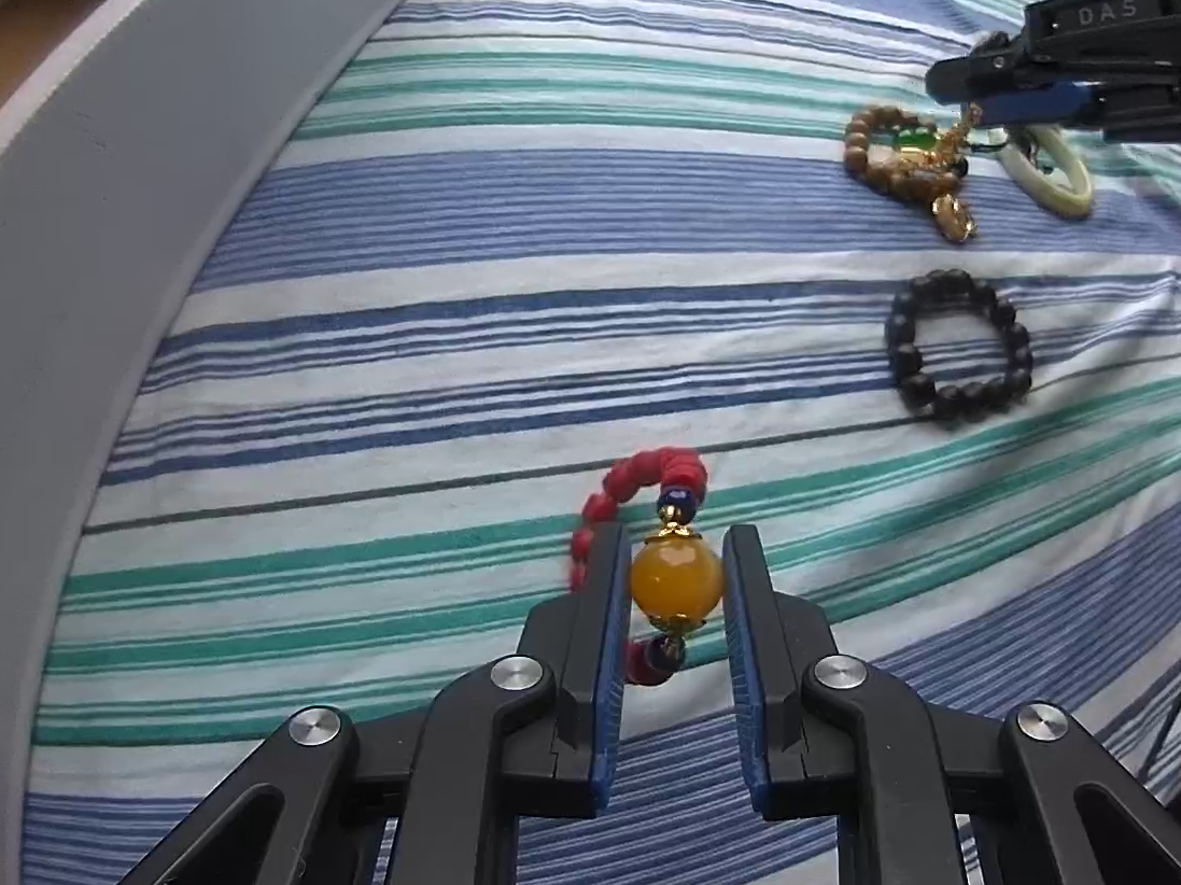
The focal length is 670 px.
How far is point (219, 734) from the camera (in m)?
0.123
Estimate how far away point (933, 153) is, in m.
0.298
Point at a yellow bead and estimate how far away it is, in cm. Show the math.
Position in the image: (678, 574)
Edge pixels: (645, 545), (707, 615)
Size in pixels = sqrt((707 - 645)^2 + (615 - 545)^2) = 94 px
Physical size ≈ 1.6 cm
Distance from the camera = focal length * physical size / size in pixels = 670 * 1.6 / 94 = 11.4 cm
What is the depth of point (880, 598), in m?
0.193
